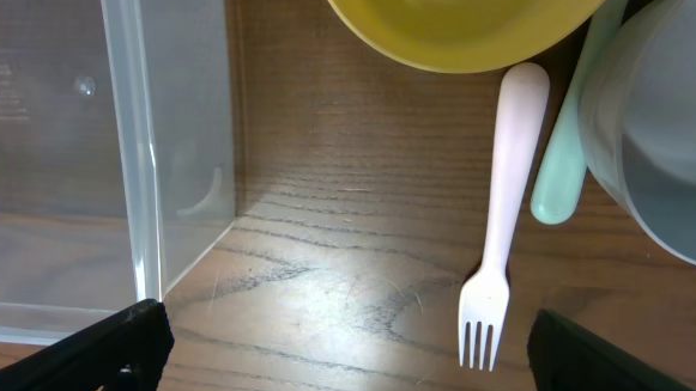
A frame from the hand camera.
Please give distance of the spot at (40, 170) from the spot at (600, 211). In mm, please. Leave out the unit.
317

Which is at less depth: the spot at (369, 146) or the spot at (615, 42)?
spot at (615, 42)

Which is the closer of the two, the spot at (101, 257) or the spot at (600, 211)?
spot at (600, 211)

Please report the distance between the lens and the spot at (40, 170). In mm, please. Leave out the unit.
232

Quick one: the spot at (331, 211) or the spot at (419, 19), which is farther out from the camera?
spot at (331, 211)

